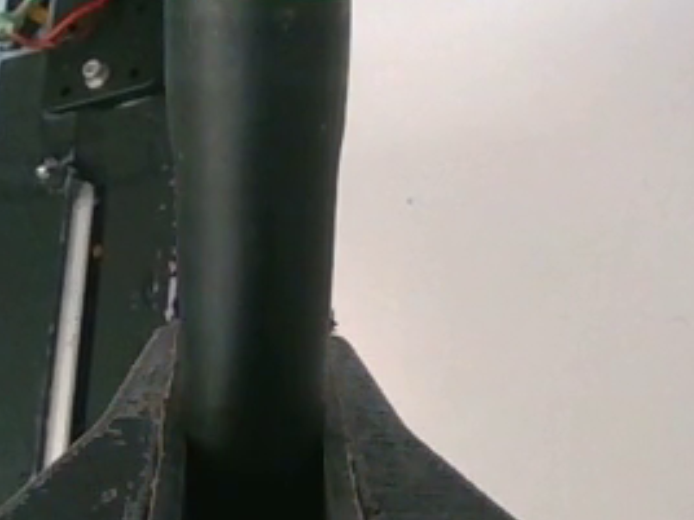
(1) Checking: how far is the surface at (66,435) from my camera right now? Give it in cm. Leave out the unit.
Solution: 47.9
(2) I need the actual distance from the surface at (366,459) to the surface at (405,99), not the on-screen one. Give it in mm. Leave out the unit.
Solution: 400
